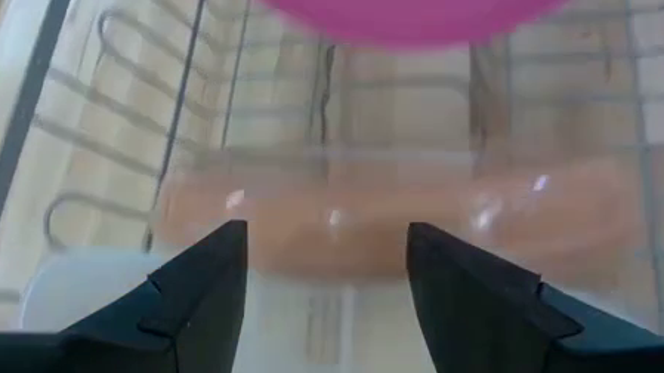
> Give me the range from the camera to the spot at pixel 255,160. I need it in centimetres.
Roughly 32.8 cm.
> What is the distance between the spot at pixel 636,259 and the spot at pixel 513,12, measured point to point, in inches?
Roughly 5.8 in.
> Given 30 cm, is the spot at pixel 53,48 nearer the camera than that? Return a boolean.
False
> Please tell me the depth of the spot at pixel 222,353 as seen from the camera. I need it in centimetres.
Roughly 8.3 cm.
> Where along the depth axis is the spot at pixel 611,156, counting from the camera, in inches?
Roughly 10.6 in.
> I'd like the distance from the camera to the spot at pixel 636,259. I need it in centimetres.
Roughly 25.3 cm.
